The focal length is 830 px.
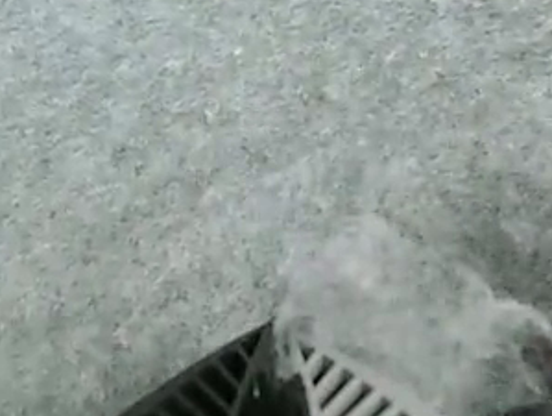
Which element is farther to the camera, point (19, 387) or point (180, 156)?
point (180, 156)

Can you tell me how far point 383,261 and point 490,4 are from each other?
0.322 ft

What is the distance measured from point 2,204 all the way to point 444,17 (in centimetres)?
14.9

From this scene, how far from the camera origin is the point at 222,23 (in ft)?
0.932

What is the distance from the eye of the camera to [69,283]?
236 millimetres

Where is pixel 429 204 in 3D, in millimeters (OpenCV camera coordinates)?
(41, -1, 223)

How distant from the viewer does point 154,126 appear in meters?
0.263

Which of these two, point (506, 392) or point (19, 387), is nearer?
point (506, 392)

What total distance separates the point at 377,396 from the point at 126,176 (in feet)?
0.526

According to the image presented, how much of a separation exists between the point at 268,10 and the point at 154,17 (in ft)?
0.137

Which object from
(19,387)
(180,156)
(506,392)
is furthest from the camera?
(180,156)

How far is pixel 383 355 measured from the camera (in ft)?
0.640

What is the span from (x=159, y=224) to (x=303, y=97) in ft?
0.195

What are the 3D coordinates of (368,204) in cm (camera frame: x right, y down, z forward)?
(2.5, -0.1, 22.8)

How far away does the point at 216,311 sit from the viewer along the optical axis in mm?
220

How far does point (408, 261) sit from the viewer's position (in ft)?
0.703

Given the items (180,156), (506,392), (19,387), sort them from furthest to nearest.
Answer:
(180,156) → (19,387) → (506,392)

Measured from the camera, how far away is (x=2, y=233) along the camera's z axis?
252mm

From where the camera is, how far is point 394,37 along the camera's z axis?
0.858ft

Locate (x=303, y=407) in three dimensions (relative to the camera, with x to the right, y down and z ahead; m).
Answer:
(0.004, 0.027, 0.110)

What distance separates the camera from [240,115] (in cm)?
25.8

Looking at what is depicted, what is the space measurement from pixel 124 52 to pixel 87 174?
0.170 feet
